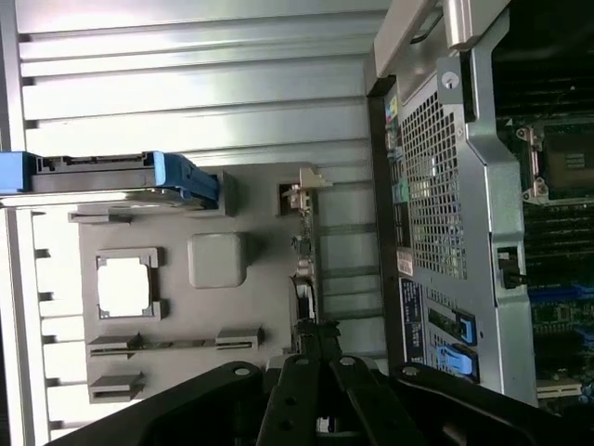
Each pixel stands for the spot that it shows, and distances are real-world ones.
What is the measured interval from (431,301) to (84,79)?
0.367 metres

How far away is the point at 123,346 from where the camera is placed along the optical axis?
30.5 centimetres

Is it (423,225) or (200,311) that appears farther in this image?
(200,311)

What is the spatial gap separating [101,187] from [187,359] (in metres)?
0.202

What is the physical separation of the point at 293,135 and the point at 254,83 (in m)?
0.060

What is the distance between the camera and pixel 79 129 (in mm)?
336

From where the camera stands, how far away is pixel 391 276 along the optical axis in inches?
12.73

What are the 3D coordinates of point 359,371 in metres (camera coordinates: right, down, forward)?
(0.018, 0.041, 0.104)

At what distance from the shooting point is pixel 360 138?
1.102 feet

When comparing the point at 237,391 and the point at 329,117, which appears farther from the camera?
the point at 329,117

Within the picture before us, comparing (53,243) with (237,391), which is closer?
(237,391)

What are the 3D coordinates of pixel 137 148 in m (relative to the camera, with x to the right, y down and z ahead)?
(-0.146, -0.073, 0.337)

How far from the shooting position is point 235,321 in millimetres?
330

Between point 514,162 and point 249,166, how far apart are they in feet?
0.718

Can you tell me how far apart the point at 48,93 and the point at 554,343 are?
0.514 metres

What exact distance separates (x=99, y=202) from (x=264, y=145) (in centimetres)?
17.8

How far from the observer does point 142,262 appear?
0.318 m

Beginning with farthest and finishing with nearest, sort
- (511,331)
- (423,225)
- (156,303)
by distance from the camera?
1. (156,303)
2. (423,225)
3. (511,331)

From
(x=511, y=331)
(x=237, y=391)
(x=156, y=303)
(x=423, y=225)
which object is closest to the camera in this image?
(x=237, y=391)

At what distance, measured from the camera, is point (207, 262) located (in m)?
0.191

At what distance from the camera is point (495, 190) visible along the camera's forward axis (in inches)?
6.69

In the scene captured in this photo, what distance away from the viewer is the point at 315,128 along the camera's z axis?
33.6cm

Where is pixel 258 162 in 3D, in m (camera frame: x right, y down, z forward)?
(-0.035, -0.060, 0.337)
